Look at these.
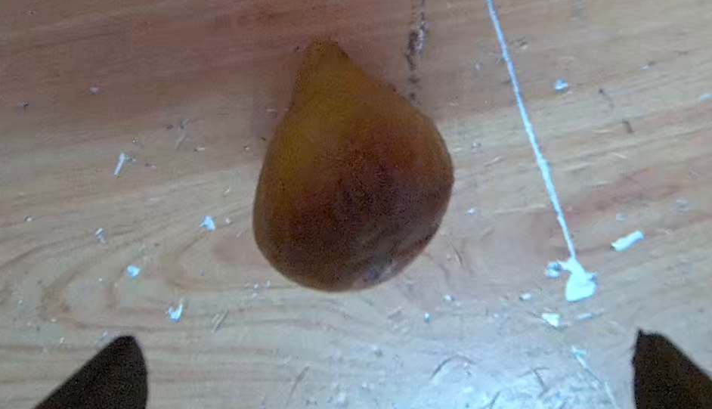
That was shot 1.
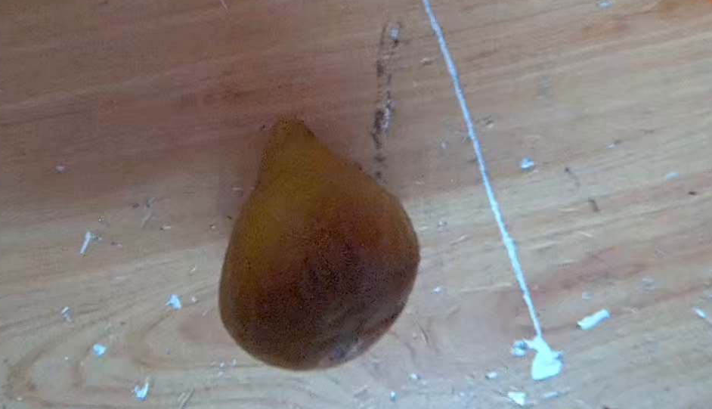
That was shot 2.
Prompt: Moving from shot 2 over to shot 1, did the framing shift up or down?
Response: down

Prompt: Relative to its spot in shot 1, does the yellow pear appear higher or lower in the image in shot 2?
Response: lower

